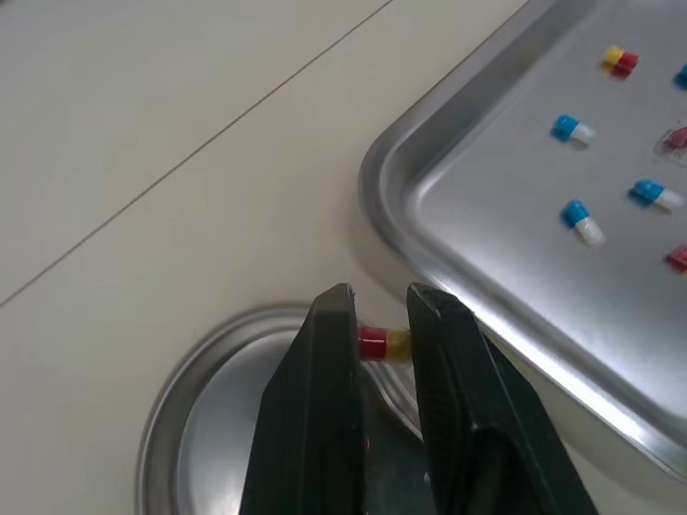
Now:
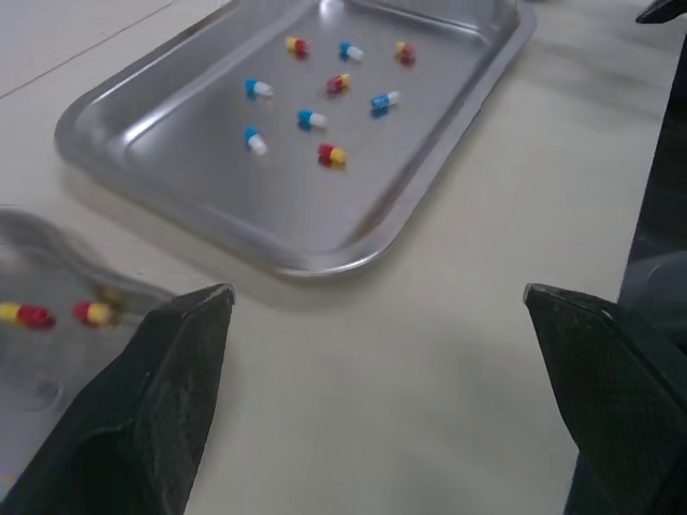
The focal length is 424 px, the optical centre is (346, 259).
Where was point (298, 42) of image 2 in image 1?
[625, 56]
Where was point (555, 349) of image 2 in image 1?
on the gripper
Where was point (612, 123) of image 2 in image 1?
out of view
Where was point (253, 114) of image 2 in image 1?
[569, 168]
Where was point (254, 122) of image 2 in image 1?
[572, 182]
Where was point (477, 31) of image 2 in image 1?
out of view
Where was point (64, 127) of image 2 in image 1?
[372, 185]
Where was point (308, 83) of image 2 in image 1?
[637, 123]
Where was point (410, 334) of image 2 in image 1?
out of view
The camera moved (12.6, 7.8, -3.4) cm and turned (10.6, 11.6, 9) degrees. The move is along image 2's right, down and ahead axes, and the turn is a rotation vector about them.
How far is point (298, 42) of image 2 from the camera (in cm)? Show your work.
In image 1: (625, 56)
Lens distortion: small
With the camera's turn undone = (625, 56) rotated by (-10.6, -11.6, -9) degrees = (478, 131)
Parallax in x = 478 − 298 = 180 px
Pixels from centre = 478 − 346 = 132 px
Depth = (focal length × move right − pixels from centre × move ahead) / parallax = (424 × 12.6 − 132 × (-3.4)) / 180 = (5342.4 − (-448.8)) / 180 = 5791.2 / 180 = 32.2 cm
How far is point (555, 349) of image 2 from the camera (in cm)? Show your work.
In image 1: it moves with the camera, so can't triangulate
Depth ≈ 9.0 cm
